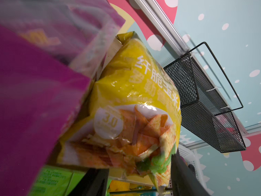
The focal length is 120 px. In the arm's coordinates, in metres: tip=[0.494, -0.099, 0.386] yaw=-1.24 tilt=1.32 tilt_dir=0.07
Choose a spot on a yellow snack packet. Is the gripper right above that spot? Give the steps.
Yellow snack packet: at (132, 102)
Where the gripper would land: (137, 161)
Error right in the picture ≈ -0.030 m
Error up in the picture ≈ 0.027 m
Picture right, in the arm's axes = (cos(yaw), sin(yaw)) = (cos(-1.24), sin(-1.24)) = (0.325, -0.946)
Picture up, in the arm's axes = (-sin(yaw), cos(yaw)) = (0.946, 0.325)
Move = error right × picture right + error up × picture up = -0.030 × (0.325, -0.946) + 0.027 × (0.946, 0.325) = (0.016, 0.037) m
New position = tip + move = (0.494, -0.099) + (0.016, 0.037) = (0.510, -0.062) m
Length of the move = √(0.016² + 0.037²) = 0.040 m
Lined up (within 0.02 m)? 0.040 ≥ 0.02, so no
